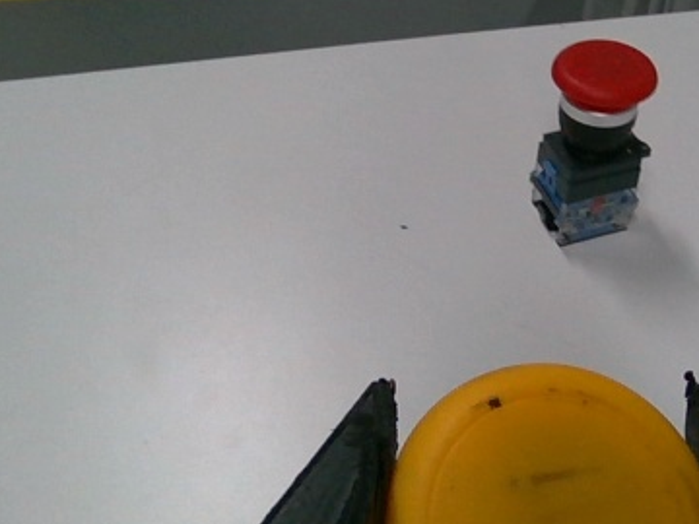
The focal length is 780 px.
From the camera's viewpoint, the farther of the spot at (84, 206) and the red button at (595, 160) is the spot at (84, 206).
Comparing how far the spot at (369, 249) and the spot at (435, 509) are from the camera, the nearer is the spot at (435, 509).
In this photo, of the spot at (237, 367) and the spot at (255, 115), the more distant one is the spot at (255, 115).
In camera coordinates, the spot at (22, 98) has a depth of 40.1 centimetres.
